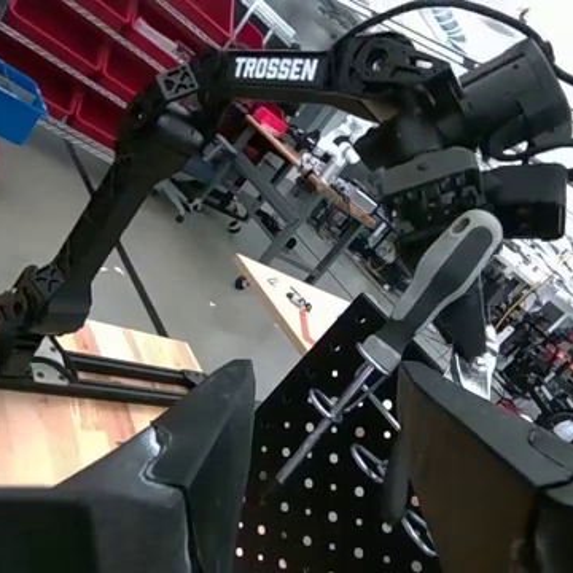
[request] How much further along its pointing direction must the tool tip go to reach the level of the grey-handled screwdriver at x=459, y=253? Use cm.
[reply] 16.6
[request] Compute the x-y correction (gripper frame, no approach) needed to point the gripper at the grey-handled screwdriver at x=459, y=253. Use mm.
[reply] 86 right; 23 down
